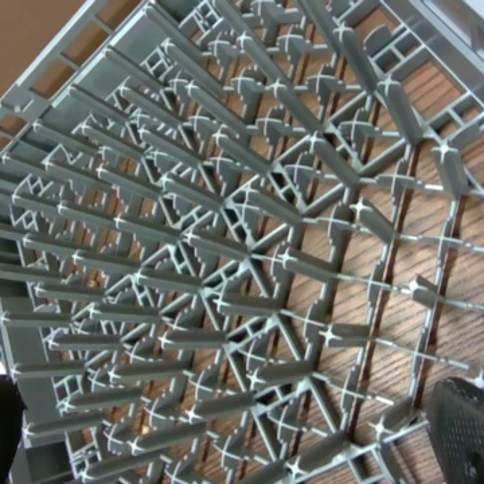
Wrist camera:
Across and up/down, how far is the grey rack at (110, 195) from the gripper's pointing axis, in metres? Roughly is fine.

Shift 0.12 metres to the left and 0.08 metres down.

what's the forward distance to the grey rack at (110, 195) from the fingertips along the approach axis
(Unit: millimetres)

That'd be 371 millimetres.

